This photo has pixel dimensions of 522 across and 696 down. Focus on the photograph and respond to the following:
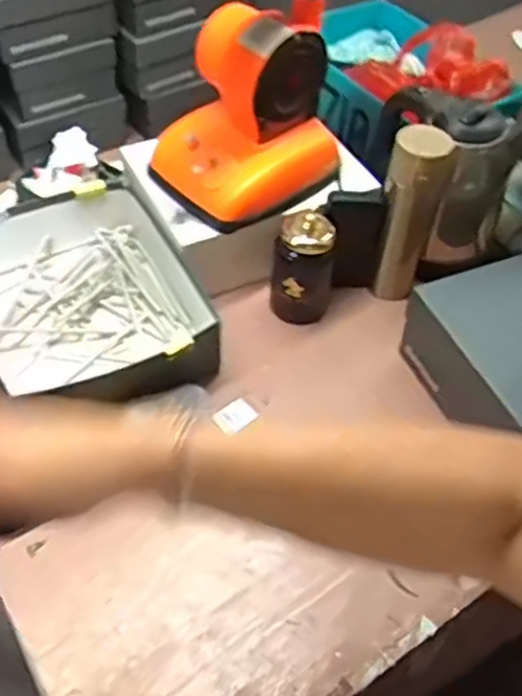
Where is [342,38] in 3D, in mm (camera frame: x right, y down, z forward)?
(143, -543, 1309)

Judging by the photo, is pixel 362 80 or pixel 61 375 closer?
pixel 61 375

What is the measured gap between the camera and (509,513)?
0.38m

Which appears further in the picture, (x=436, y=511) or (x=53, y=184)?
(x=53, y=184)

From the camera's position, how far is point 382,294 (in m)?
1.03

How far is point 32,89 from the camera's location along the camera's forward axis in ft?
3.50

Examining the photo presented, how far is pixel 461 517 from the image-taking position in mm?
382

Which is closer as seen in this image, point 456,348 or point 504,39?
point 456,348

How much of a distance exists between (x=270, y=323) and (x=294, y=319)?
33mm

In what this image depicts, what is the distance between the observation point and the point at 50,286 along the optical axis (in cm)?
99.2

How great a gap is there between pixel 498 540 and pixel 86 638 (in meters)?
0.48

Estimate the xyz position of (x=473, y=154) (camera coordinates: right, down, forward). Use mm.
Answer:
(266, -243, 941)

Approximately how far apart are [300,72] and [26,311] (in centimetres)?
46.1

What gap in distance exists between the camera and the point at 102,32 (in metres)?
1.06

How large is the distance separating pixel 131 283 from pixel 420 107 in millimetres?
454

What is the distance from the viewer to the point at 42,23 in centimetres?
100.9

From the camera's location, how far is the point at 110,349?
928mm

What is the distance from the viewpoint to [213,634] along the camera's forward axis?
2.361 feet

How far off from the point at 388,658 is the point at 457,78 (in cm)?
82.3

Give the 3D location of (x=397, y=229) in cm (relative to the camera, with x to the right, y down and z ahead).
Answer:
(17.2, -15.0, 94.6)

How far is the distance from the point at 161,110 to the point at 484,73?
48.3 cm

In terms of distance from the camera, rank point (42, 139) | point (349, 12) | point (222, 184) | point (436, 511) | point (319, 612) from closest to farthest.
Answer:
point (436, 511), point (319, 612), point (222, 184), point (42, 139), point (349, 12)

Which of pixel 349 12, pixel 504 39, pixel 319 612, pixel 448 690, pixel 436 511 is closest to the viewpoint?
pixel 436 511
